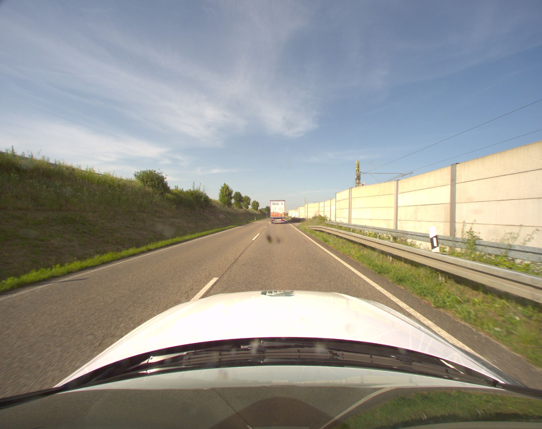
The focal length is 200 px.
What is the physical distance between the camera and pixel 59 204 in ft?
34.5

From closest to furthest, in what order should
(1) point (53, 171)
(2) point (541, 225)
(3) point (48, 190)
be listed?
(2) point (541, 225) → (3) point (48, 190) → (1) point (53, 171)

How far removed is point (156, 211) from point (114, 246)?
9.12m

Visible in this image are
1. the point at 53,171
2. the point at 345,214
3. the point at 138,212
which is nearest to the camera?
the point at 53,171

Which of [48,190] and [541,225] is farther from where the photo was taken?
[48,190]

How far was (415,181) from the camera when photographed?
1364 centimetres

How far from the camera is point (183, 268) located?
588 centimetres

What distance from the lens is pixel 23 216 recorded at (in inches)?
333

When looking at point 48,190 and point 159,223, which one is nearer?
point 48,190

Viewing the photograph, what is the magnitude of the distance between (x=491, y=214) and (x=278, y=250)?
934cm

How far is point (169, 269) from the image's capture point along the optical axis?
18.8 feet

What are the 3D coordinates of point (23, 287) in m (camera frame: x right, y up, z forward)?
(-5.46, -1.59, 4.41)

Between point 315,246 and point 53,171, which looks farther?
point 53,171

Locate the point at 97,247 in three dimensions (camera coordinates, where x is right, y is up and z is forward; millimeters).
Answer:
(-8053, -1537, 9221)

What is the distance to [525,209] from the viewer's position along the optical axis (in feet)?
24.9

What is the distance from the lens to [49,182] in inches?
471

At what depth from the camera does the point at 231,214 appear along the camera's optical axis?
46.3 metres

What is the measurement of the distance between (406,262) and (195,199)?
2751 cm

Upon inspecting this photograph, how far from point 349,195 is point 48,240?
20856 mm

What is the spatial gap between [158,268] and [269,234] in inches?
401

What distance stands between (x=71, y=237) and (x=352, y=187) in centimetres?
2051

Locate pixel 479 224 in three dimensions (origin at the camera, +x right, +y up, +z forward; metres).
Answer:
(9.36, -0.48, 9.29)

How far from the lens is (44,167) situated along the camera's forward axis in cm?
1222
